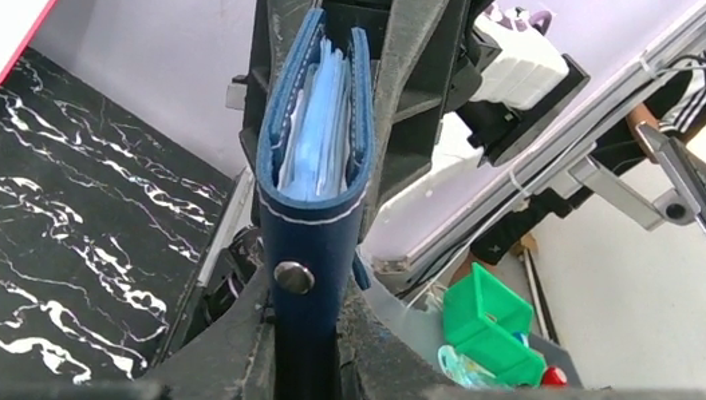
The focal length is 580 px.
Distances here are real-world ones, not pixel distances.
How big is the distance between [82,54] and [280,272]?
76.2cm

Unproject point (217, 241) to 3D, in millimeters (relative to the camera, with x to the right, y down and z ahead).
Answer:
(-165, 50, 694)

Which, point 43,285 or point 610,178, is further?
point 610,178

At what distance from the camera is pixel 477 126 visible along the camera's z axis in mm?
551

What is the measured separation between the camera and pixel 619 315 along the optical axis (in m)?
2.790

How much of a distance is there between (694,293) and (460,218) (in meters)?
2.209

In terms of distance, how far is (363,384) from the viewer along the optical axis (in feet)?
0.242

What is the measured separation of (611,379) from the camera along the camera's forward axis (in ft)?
8.611

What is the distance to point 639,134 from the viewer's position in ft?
2.396

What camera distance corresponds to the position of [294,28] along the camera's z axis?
0.158 metres

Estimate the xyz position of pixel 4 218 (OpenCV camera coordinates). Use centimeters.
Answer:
(-32.6, 1.7, 51.8)

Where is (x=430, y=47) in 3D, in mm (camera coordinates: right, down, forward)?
(24, -48, 185)

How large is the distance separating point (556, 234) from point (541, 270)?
9.63 inches

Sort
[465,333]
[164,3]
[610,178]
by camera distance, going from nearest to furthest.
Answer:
[164,3] → [610,178] → [465,333]

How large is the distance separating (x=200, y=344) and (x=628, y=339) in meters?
2.938

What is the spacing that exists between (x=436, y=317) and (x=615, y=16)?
0.489 meters

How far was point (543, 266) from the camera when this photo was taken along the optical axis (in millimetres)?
3353

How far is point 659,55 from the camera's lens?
705 millimetres

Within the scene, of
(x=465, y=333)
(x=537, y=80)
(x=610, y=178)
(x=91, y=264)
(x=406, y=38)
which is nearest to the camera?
(x=406, y=38)

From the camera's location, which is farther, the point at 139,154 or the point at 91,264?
the point at 139,154

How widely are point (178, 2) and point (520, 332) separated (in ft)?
2.357

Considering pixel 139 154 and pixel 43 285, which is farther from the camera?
pixel 139 154

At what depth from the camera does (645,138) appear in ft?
2.351
